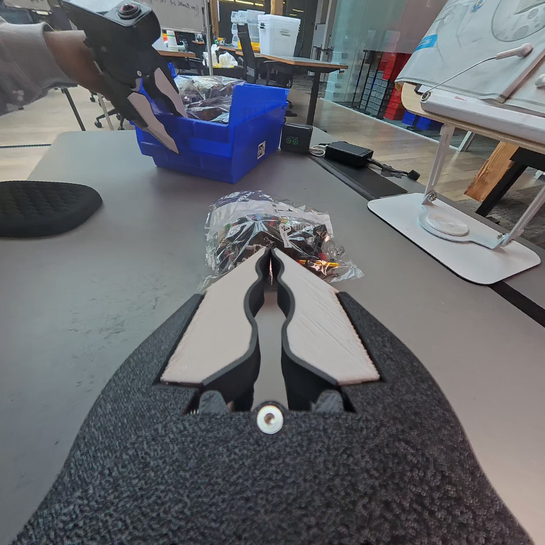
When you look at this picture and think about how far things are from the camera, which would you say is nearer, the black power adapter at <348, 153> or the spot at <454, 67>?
the spot at <454, 67>
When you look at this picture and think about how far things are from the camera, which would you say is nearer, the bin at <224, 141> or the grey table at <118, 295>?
the grey table
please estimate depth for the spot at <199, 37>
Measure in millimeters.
2238 millimeters
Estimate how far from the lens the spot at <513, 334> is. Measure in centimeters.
24.3 centimeters
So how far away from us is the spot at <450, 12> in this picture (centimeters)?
31.5 centimeters
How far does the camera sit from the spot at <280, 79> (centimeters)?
331.6 centimeters
